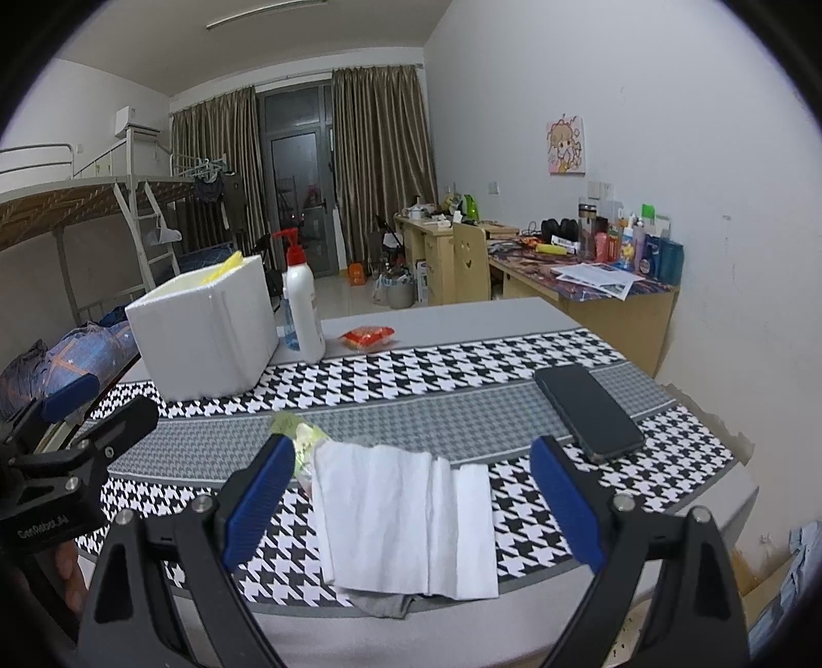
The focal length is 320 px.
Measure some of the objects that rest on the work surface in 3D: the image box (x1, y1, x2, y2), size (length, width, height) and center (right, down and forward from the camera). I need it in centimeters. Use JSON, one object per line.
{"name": "white cloth", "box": [312, 440, 498, 600], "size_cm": [13.2, 10.5, 5.2], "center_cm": [-0.6, 13.2, 19.2]}

